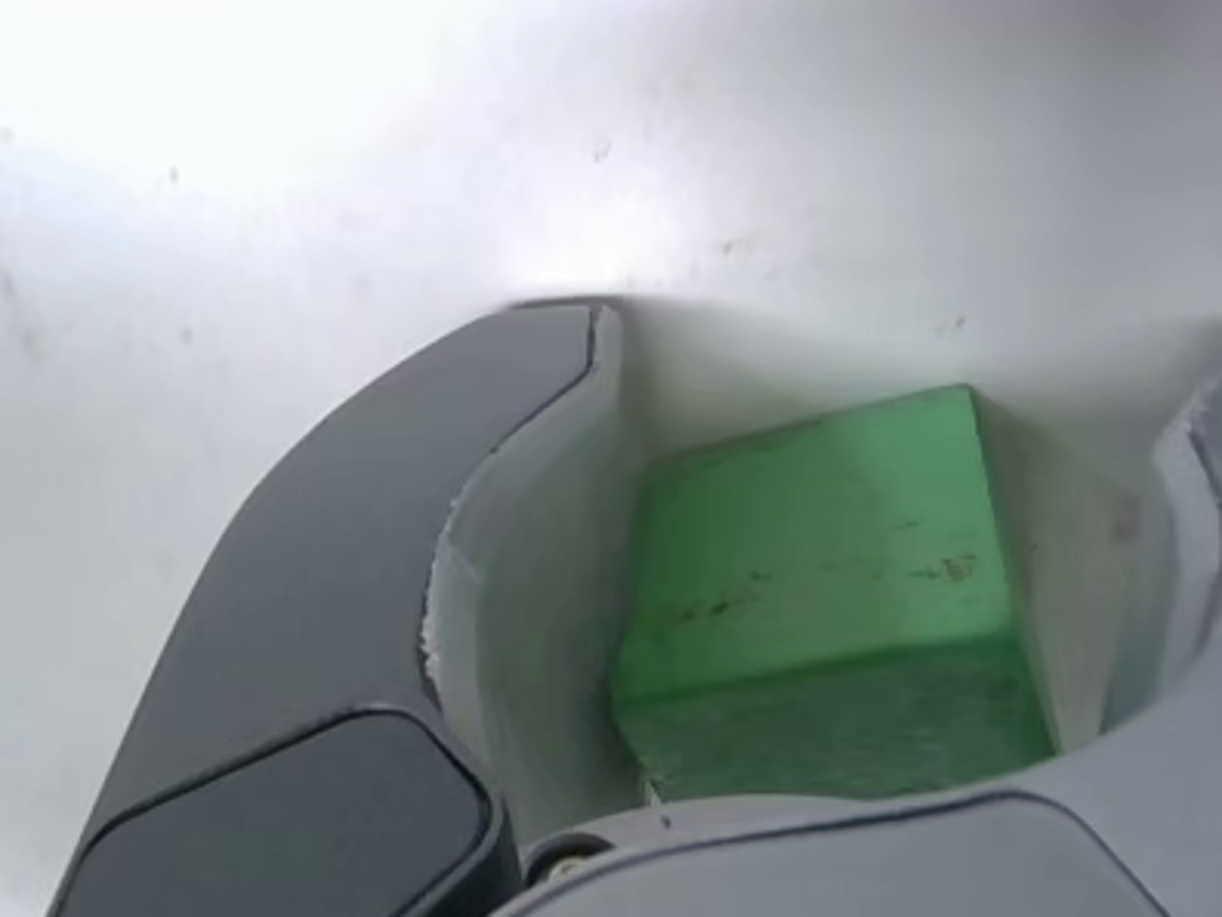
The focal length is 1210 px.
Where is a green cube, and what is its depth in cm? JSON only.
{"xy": [825, 619], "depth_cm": 11.4}
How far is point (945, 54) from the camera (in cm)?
11.6
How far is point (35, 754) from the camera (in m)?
0.198
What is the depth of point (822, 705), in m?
0.113
